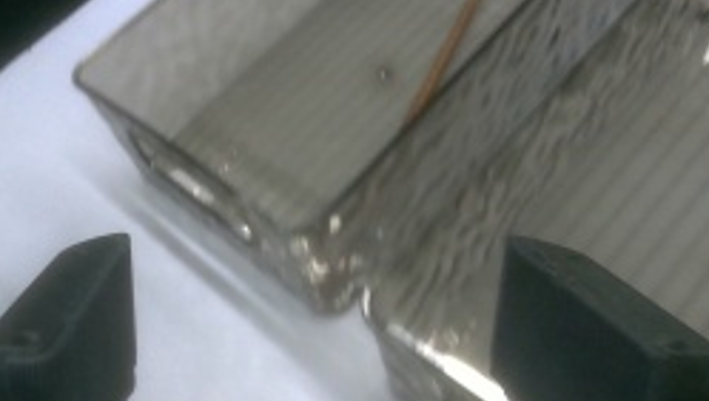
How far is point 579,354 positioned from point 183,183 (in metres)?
0.23

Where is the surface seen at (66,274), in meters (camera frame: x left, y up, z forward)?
(0.040, -0.010, 0.080)

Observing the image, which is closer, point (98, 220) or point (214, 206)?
point (214, 206)

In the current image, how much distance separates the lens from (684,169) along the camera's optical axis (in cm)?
29.5

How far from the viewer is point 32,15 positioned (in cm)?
47.4

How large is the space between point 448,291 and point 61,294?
204mm

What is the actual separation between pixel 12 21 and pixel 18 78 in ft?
0.34

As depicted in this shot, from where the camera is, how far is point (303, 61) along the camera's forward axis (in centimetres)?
36.8

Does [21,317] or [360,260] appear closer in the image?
[21,317]

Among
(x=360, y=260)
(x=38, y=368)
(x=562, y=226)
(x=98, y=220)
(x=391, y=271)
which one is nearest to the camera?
(x=38, y=368)

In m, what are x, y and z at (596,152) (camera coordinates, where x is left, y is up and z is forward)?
(-0.109, 0.022, 0.306)

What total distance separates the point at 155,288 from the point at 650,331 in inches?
10.14

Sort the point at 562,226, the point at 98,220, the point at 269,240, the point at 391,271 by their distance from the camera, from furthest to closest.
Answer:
the point at 98,220 → the point at 562,226 → the point at 269,240 → the point at 391,271

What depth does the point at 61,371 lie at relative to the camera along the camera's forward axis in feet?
0.21

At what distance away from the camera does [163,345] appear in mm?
278

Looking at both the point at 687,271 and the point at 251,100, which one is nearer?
the point at 687,271

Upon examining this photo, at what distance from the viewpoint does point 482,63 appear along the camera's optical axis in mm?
252

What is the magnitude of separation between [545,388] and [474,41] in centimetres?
29.4

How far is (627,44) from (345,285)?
0.490 ft

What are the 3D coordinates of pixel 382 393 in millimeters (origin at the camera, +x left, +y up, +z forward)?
(-11, -80, 255)

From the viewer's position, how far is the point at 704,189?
289mm

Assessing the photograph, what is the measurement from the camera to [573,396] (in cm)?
8.4

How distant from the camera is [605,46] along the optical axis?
0.25 metres
